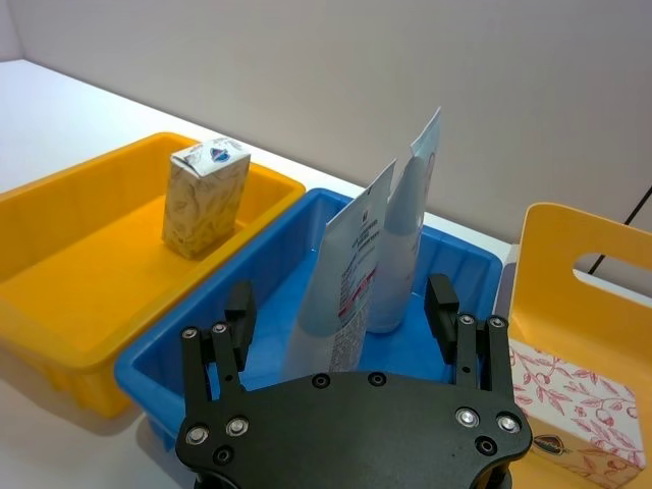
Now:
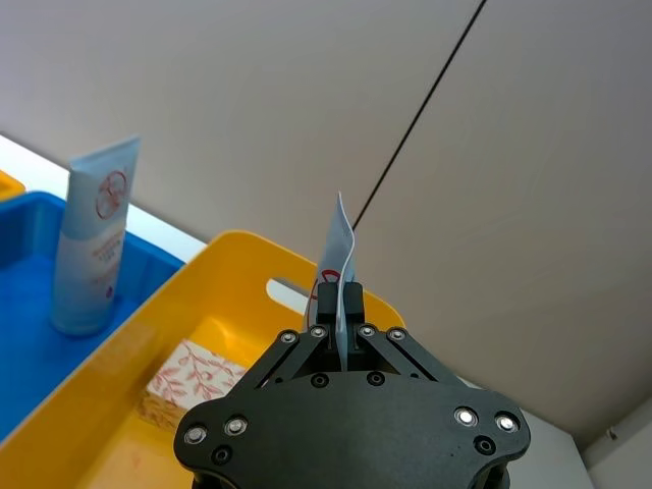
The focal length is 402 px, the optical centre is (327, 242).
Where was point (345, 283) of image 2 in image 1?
moved
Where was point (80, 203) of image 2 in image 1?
[410, 194]
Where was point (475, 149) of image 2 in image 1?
out of view
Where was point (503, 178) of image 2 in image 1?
out of view
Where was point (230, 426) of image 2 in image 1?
on the gripper
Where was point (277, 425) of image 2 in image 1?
on the gripper
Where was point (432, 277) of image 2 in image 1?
out of view
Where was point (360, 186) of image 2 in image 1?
out of view
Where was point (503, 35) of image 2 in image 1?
out of view
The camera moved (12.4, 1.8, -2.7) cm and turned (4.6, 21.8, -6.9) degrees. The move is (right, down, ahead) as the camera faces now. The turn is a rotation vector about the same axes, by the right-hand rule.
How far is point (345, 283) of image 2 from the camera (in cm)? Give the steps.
In image 1: it moved, so can't triangulate
Estimated depth ≈ 16.9 cm
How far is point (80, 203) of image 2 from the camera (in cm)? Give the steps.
In image 1: (410, 194)
Lens distortion: small
Corrected for the turn = (410, 194) rotated by (-4.6, -21.8, 6.9) degrees = (259, 228)
Shift in x = 259 - 80 = 179 px
Pixels from centre = 259 - 327 = -68 px
Depth = (focal length × move right - pixels from centre × move ahead) / shift = (402 × 12.4 - (-68) × (-2.7)) / 179 = (4984.8 - 183.6) / 179 = 4801.2 / 179 = 26.8 cm
